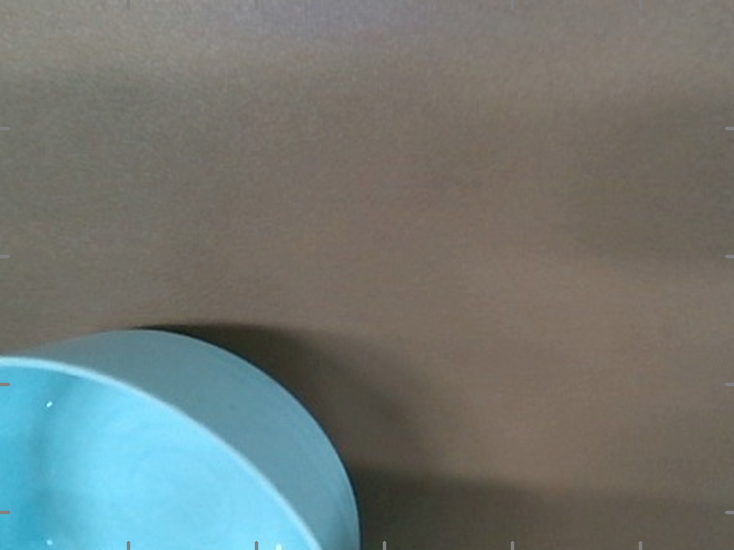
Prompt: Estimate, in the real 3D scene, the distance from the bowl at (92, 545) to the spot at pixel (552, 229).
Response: 15cm.

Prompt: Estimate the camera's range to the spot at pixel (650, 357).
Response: 15cm.

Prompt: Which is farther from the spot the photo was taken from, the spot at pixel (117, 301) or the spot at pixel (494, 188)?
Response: The spot at pixel (117, 301).

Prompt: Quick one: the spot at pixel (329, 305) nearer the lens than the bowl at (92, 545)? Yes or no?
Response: Yes.

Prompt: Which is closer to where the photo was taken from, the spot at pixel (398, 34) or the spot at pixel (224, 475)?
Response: The spot at pixel (398, 34).

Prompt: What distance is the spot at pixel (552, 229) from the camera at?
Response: 15cm.

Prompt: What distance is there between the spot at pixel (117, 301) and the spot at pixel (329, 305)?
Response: 5cm.

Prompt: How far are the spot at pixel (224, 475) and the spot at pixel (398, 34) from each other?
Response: 11cm.

